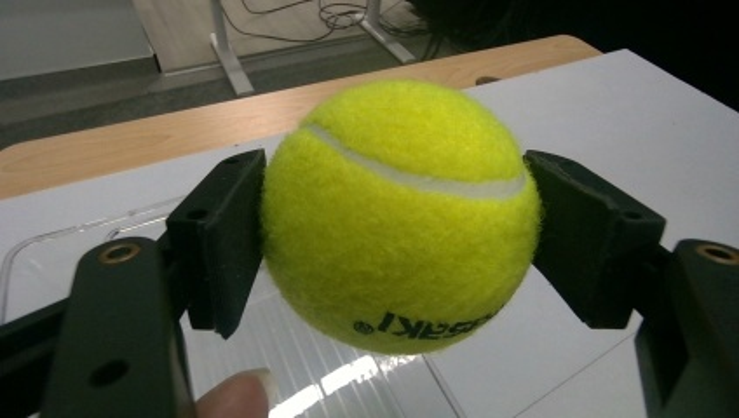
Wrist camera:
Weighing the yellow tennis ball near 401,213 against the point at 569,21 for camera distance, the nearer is the yellow tennis ball near 401,213.
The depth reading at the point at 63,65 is fifty-seven inches.
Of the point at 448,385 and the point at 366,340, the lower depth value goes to the point at 366,340.
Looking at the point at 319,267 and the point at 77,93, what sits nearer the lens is the point at 319,267.
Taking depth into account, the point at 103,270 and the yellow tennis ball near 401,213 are two inches apart.
